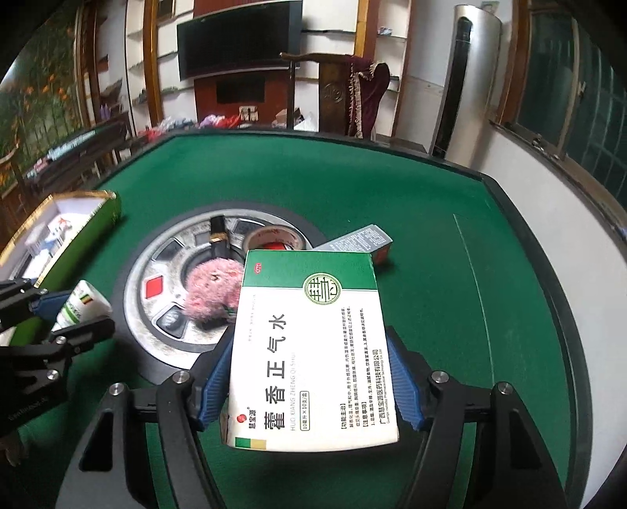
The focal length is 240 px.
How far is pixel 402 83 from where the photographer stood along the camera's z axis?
1.38m

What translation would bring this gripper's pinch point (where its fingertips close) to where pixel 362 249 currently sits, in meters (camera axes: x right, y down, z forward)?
(0.043, -0.051, 0.072)

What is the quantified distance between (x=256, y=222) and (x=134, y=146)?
2.36m

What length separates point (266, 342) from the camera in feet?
0.33

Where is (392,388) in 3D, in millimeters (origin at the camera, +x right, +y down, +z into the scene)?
(35, 52, 90)

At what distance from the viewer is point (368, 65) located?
767mm

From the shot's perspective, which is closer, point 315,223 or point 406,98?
point 315,223

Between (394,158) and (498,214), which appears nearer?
(498,214)

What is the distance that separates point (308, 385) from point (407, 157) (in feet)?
1.67

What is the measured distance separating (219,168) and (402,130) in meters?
1.90

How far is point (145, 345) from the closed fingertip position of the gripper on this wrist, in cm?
14.0

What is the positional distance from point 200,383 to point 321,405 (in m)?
0.05

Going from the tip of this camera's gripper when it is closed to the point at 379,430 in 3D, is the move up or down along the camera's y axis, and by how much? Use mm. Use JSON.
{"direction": "down", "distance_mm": 29}

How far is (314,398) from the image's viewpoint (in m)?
0.09

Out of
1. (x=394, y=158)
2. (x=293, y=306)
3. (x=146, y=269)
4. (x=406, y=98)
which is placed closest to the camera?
(x=293, y=306)

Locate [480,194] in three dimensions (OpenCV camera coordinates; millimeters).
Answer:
(342, -145, 382)

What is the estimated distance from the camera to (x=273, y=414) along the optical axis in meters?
0.08

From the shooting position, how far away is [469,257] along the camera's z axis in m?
0.25

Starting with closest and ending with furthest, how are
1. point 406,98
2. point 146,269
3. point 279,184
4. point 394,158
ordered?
point 146,269 < point 279,184 < point 394,158 < point 406,98

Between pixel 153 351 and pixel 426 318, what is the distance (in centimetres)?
22.8

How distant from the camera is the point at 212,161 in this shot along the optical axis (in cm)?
39.6

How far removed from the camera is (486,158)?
135.9 cm

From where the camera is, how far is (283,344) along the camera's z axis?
0.10 meters

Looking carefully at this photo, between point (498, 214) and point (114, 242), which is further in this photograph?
point (498, 214)

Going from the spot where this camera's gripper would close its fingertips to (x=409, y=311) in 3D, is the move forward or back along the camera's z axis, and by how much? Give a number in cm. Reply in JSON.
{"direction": "forward", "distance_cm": 6.5}

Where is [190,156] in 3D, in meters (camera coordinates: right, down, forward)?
(-0.247, -0.226, 0.418)

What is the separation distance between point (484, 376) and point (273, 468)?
0.17m
